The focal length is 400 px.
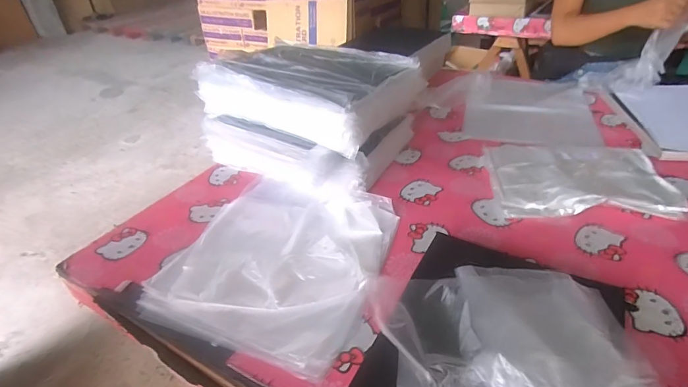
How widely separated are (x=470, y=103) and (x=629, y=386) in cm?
88.7

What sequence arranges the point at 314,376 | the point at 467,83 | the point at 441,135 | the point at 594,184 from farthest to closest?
the point at 467,83, the point at 441,135, the point at 594,184, the point at 314,376

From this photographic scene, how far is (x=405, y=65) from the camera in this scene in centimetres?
86.7

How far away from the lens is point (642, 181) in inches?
30.70

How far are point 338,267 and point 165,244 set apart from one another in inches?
13.10

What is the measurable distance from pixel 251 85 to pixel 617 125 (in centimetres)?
92.6

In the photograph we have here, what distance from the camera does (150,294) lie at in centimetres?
62.8

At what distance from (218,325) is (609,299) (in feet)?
1.715

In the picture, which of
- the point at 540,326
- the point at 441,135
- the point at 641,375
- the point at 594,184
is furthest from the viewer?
the point at 441,135

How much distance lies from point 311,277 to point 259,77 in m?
0.420

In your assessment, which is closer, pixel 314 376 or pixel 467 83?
pixel 314 376

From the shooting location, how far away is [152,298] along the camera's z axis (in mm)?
618

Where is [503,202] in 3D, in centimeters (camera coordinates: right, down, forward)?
(30.5, 1.7, 76.9)

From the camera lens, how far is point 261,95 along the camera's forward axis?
0.776 m

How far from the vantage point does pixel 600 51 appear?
1282 millimetres

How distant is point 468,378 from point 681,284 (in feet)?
1.352

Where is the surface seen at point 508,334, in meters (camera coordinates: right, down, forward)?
(0.181, 0.156, 0.442)

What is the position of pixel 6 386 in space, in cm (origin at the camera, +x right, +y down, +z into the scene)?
(-124.6, 71.4, 148.2)

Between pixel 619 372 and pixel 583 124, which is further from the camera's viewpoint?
pixel 583 124

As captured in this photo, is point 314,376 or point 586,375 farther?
point 314,376

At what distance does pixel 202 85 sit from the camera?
884mm

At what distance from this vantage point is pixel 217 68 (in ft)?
2.759

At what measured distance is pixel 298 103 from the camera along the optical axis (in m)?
0.730
